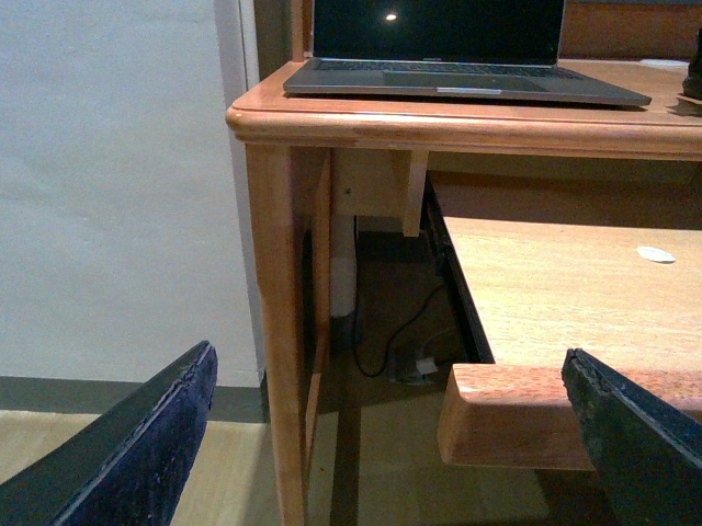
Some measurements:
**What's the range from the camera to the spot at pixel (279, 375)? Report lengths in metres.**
Approx. 0.483 m

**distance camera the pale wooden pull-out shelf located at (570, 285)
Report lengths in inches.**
Approx. 10.9 in

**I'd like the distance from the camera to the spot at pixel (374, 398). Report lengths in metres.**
Approx. 1.001 m

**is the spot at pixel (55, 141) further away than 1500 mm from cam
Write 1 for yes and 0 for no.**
0

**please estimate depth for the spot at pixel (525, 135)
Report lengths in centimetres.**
Approx. 31.7 cm

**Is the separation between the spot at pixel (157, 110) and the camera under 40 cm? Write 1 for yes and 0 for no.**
0

